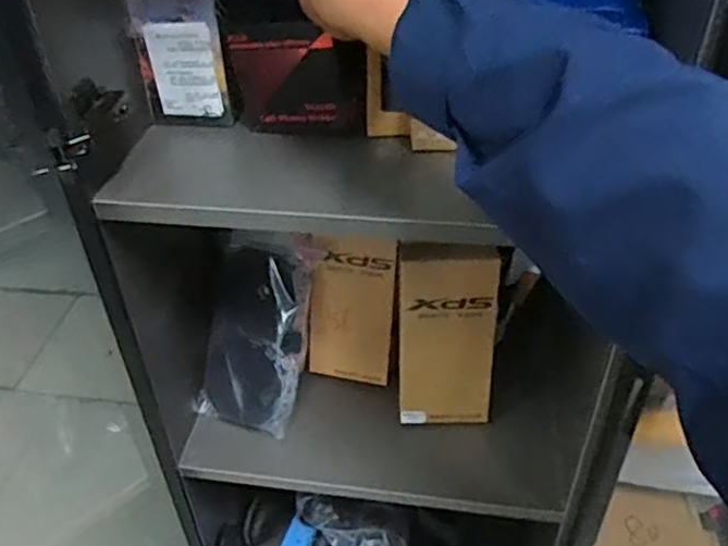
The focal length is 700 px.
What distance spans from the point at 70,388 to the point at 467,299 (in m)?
0.94

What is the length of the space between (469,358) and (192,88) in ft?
1.17

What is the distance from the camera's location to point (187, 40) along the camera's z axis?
1.719ft

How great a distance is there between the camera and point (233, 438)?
0.74 metres

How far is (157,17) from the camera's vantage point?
51.5 cm

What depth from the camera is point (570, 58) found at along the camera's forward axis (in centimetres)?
30.7

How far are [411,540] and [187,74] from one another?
657mm

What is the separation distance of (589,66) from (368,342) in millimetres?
477

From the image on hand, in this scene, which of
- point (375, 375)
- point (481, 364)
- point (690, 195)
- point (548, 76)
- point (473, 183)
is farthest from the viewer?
point (375, 375)

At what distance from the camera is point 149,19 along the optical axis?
0.52 meters

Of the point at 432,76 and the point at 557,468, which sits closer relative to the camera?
the point at 432,76

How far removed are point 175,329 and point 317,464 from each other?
0.21 metres

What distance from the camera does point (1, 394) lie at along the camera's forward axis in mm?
1199

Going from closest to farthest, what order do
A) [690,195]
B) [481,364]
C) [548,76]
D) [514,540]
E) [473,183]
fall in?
[690,195] → [548,76] → [473,183] → [481,364] → [514,540]

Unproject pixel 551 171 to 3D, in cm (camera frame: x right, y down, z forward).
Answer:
(8.3, -4.5, 31.3)

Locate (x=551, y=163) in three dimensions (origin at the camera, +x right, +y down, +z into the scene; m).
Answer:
(0.083, -0.048, 0.313)

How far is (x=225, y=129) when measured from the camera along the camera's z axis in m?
0.57

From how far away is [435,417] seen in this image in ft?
2.37

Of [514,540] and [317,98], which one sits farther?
[514,540]

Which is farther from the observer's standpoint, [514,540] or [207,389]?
[514,540]

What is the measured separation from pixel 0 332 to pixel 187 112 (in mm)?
1234

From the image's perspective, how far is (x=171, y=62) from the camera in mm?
537

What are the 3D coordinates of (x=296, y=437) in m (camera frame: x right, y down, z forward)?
(-0.073, 0.179, 0.751)
